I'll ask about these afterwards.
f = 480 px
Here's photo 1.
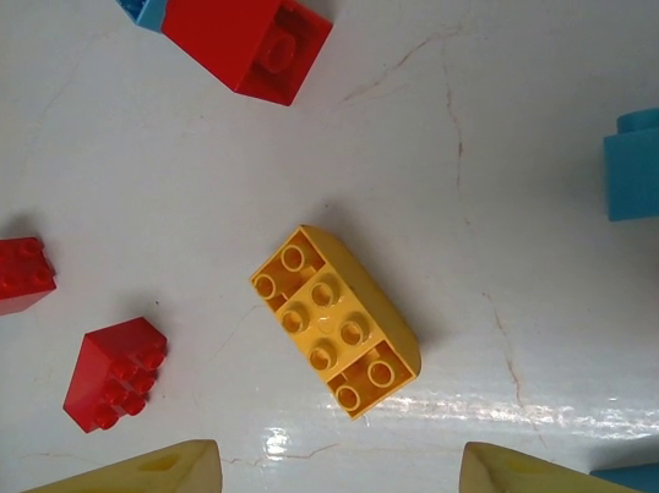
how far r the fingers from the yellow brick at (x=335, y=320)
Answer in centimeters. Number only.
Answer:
7.3
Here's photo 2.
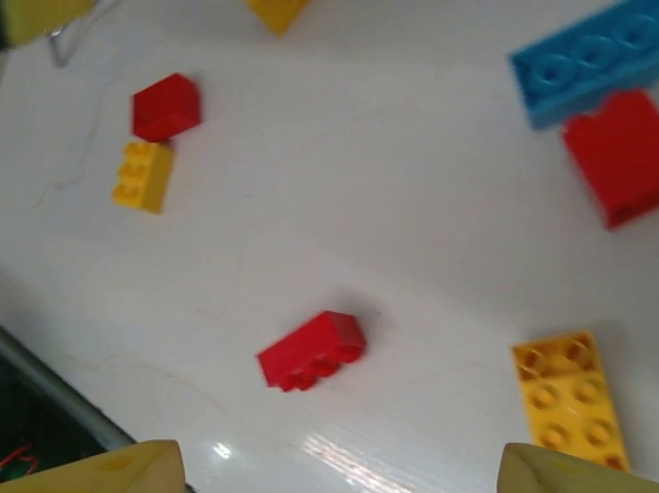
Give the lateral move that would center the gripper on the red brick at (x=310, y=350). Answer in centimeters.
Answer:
left: 1.4
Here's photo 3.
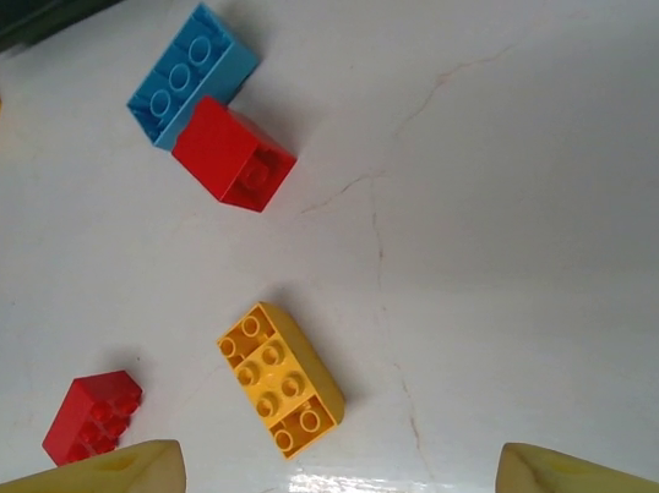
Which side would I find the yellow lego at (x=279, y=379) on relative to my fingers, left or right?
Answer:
left
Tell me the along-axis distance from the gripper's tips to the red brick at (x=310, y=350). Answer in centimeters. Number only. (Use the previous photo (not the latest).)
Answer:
12.9
